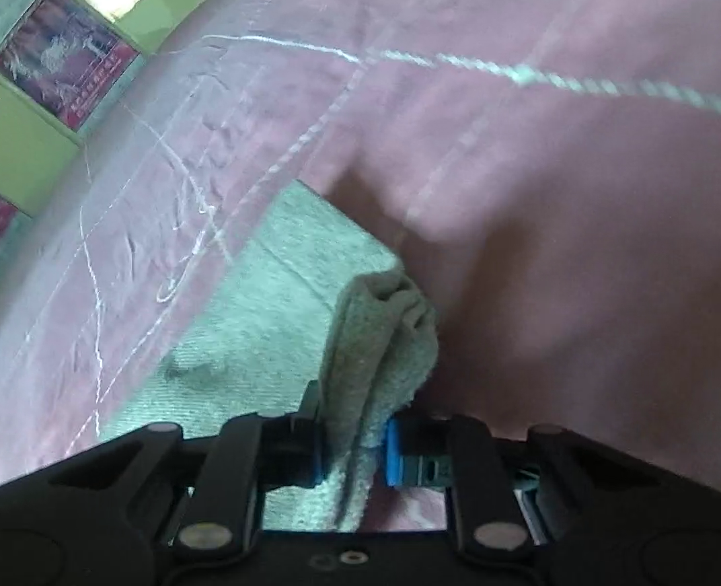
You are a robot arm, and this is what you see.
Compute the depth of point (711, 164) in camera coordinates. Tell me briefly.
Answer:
Roughly 5.4 inches from the viewpoint.
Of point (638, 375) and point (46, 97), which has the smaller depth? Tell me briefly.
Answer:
Point (638, 375) is the nearer one.
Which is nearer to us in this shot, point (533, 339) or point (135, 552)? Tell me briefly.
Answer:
Pretty sure it's point (135, 552).
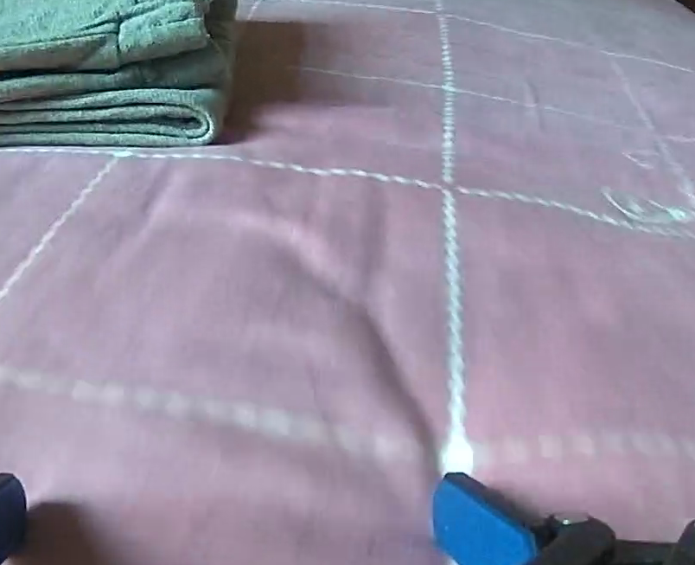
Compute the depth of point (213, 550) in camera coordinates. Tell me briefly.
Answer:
Roughly 5.5 inches from the viewpoint.
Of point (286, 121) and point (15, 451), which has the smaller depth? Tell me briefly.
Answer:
Point (15, 451) is the nearer one.
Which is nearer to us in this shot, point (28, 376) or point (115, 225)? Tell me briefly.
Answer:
Pretty sure it's point (28, 376).
